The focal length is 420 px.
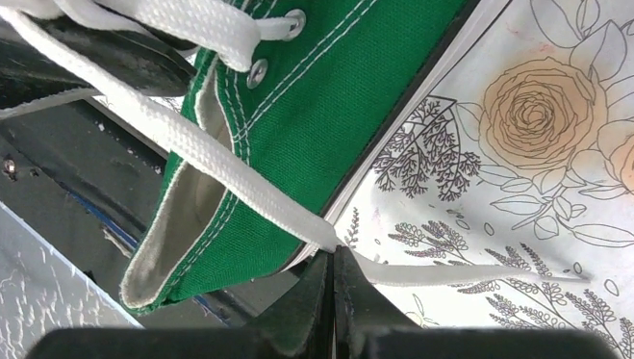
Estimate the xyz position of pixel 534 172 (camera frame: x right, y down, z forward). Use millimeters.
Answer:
(80, -3, 149)

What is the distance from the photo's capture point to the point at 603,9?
0.13 meters

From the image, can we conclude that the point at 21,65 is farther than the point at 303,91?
No

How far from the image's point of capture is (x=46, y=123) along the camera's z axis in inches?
11.19

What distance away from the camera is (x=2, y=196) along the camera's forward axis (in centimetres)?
33.6

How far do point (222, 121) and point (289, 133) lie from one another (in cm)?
2.2

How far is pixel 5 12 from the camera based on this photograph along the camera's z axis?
0.257 ft

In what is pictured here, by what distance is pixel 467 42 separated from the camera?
135 millimetres

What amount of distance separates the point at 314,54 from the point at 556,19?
0.08 meters

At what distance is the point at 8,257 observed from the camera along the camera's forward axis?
1.186ft

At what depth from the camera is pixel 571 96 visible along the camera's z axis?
13.8 cm

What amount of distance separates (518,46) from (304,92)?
76mm

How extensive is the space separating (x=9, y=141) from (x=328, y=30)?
292 millimetres

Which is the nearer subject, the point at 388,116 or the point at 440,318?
the point at 388,116

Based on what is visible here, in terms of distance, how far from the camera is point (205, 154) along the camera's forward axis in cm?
10.4

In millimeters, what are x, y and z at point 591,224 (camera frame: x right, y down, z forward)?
(99, 16, 144)

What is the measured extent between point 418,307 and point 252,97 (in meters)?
0.12

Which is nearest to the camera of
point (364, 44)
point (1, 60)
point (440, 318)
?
point (1, 60)

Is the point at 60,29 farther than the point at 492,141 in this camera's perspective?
No

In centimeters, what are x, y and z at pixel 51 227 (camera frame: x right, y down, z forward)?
(-19.6, 3.6, 31.4)

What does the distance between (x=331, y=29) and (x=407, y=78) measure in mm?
29

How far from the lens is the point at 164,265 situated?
0.16 m

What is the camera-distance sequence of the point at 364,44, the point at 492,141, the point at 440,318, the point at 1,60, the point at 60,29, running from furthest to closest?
the point at 440,318
the point at 492,141
the point at 364,44
the point at 1,60
the point at 60,29
